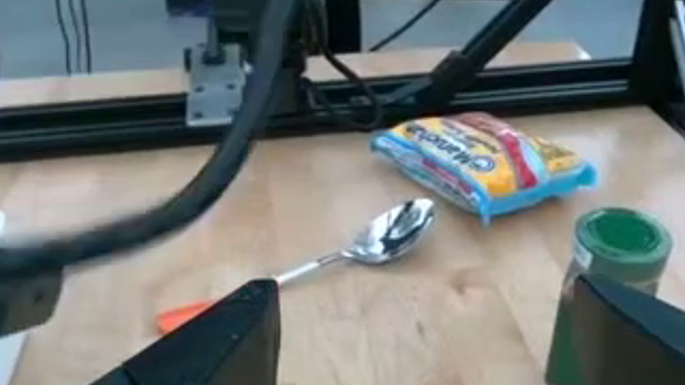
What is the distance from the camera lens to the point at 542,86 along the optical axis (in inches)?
26.54

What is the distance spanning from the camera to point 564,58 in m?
0.76

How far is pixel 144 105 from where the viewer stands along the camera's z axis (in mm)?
645

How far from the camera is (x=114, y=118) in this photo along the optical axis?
63.6cm

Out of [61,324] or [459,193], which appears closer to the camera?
[61,324]

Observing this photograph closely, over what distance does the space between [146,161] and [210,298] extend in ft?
0.62

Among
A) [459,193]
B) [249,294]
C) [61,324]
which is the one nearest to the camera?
[249,294]

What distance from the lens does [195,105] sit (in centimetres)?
63.5

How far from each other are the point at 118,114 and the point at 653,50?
19.79 inches

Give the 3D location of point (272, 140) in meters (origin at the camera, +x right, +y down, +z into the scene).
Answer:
(-0.063, -0.048, 0.627)

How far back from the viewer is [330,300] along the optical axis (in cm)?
45.0

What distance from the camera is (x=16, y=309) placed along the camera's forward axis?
0.21 metres

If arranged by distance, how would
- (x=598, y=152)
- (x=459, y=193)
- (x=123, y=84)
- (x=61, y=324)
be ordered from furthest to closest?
(x=123, y=84), (x=598, y=152), (x=459, y=193), (x=61, y=324)

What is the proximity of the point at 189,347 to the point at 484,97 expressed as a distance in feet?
1.98

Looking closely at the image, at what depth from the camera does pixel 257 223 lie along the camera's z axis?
52.1 centimetres

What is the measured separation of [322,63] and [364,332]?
418 mm

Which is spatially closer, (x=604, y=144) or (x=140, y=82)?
(x=604, y=144)

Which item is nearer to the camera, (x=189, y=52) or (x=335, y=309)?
(x=335, y=309)

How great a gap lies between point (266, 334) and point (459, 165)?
42.1cm

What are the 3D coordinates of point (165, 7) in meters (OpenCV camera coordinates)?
(-0.810, -0.851, 3.176)

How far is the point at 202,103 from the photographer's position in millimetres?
635

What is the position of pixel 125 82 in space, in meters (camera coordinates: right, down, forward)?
(-0.225, -0.114, 0.719)

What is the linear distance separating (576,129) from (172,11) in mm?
2757
